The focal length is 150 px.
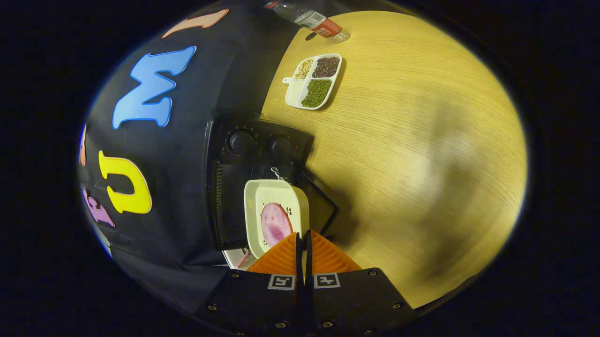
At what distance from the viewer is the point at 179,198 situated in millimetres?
449

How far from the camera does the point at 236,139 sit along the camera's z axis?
7.54 inches

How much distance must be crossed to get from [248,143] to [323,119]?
149 millimetres

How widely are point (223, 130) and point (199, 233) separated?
66.4 cm

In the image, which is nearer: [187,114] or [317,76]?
[317,76]

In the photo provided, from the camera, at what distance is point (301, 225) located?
132 millimetres

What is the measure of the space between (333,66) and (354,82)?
0.213 ft

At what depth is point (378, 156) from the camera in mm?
190

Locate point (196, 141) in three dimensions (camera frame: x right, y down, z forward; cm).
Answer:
(-35.4, -11.9, 41.0)

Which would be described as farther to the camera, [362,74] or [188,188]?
[188,188]

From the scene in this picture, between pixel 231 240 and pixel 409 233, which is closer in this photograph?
pixel 409 233

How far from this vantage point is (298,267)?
0.080m

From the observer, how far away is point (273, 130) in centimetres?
23.0

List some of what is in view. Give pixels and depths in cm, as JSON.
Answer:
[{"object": "table", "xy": [412, 140], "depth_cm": 14.8}, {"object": "plate", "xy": [276, 211], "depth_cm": 18.7}]

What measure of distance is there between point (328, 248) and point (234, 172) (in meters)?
0.200

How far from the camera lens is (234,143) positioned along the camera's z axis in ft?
0.630

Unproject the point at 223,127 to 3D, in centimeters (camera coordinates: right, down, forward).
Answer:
(-10.6, -7.0, 17.8)

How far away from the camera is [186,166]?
425 mm
